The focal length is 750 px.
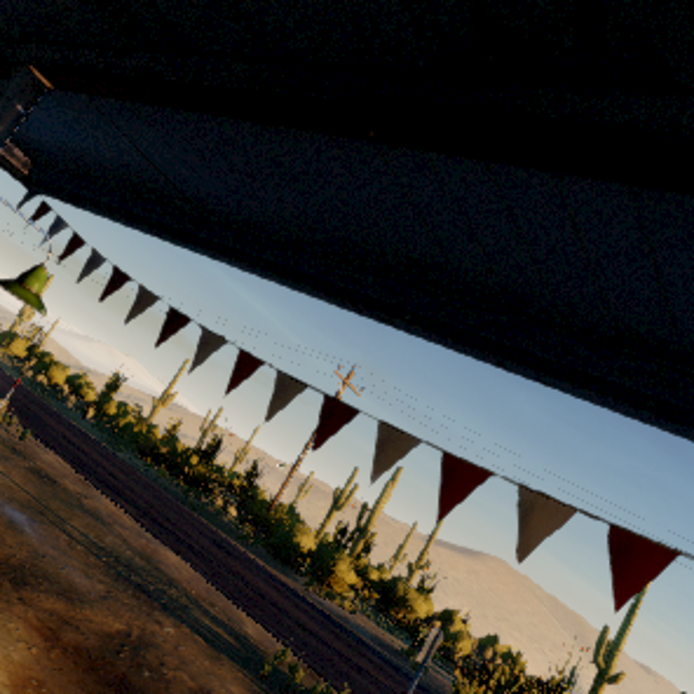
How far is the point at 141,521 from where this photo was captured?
1688 centimetres

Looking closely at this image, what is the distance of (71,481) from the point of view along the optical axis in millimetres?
16338

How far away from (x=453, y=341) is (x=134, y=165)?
3.45m

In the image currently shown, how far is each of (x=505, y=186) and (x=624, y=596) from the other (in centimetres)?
213

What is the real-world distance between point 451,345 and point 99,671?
194 inches

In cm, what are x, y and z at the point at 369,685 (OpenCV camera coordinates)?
(28, 636, 1545)

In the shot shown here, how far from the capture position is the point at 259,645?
1280cm

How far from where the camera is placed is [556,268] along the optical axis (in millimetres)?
4203

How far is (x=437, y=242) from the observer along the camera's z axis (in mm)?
4708

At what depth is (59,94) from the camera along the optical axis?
596cm

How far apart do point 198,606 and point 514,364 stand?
368 inches

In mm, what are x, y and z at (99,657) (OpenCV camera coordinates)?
(-2585, 3142, 7824)

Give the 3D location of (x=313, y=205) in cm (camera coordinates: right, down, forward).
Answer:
(-26, -102, 523)

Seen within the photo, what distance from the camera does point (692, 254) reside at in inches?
135

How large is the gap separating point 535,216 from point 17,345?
58.1m

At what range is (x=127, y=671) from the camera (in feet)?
26.2

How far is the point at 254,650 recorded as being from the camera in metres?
12.3
